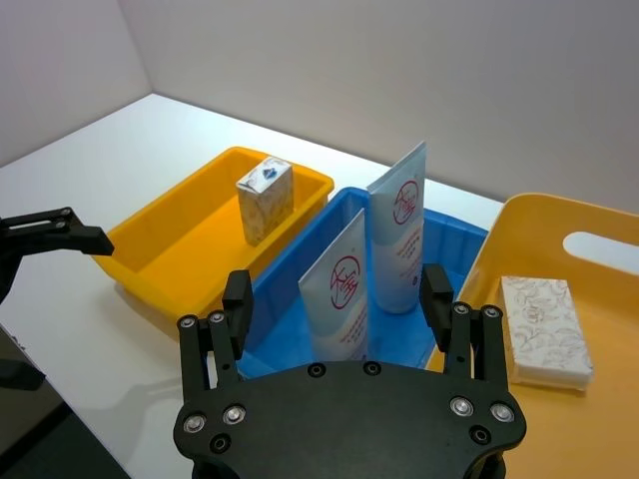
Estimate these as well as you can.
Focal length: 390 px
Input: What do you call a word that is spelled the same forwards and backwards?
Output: A palindrome
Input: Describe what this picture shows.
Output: A black gripper is held over a white table with a yellow tray, a blue bin and an orange tray, which hold two white tubes with red print and two patterned packs.
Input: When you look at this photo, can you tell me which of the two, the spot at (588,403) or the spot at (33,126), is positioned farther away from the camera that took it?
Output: The spot at (33,126).
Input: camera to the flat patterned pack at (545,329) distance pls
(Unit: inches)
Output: 14 in.
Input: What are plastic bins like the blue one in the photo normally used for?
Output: Holding or sorting items
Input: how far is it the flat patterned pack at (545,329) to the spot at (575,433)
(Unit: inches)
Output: 3 in.
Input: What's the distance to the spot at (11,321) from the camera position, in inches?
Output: 18 in.
